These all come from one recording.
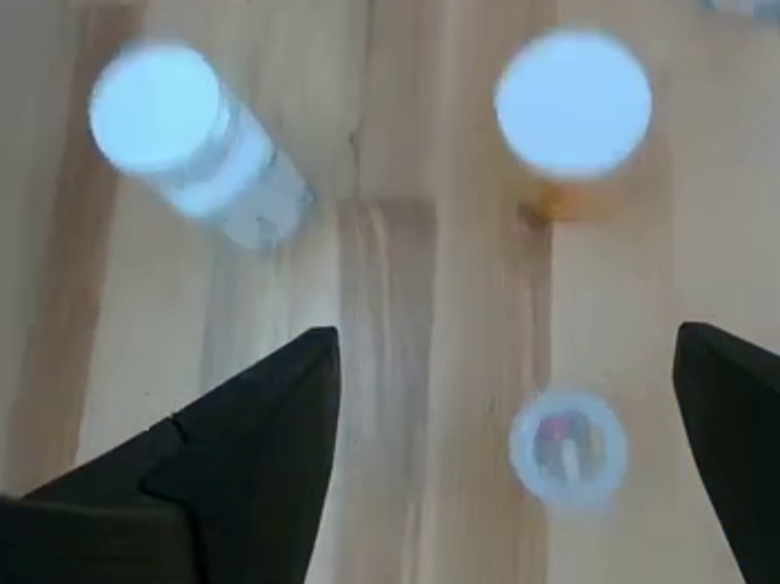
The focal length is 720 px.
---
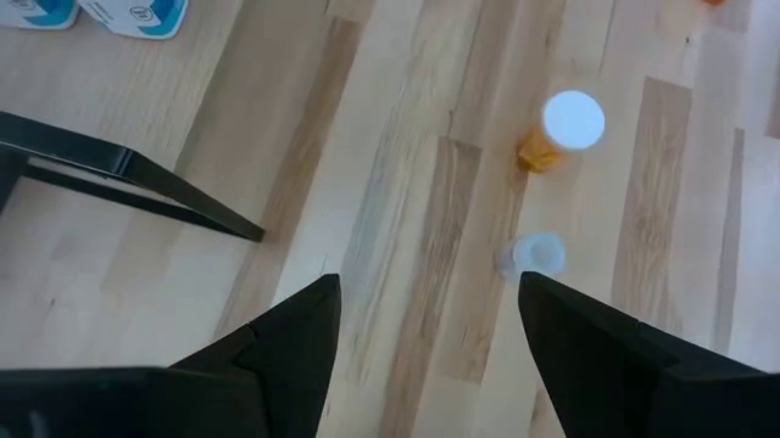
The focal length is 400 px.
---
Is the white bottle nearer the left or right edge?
Left.

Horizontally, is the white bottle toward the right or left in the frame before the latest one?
Left.

